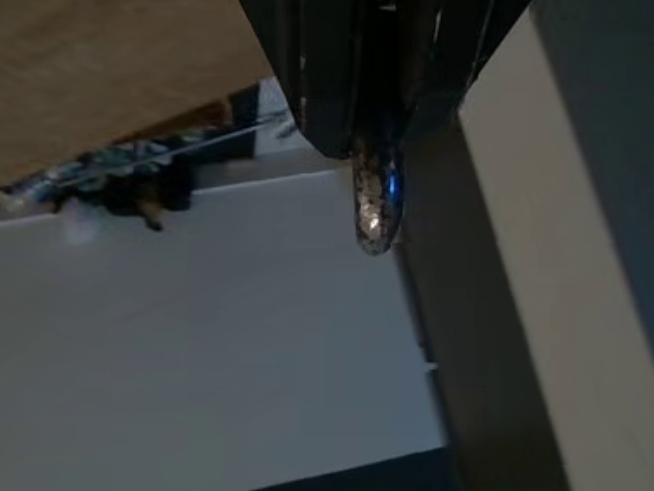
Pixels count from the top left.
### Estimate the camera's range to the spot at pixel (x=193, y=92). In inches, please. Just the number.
17.7

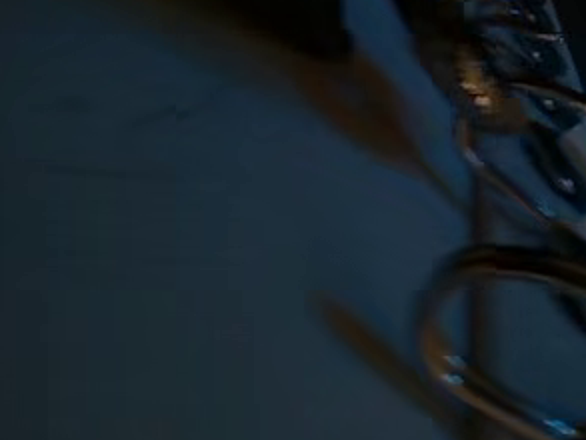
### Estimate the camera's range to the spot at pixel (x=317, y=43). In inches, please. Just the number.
3.8

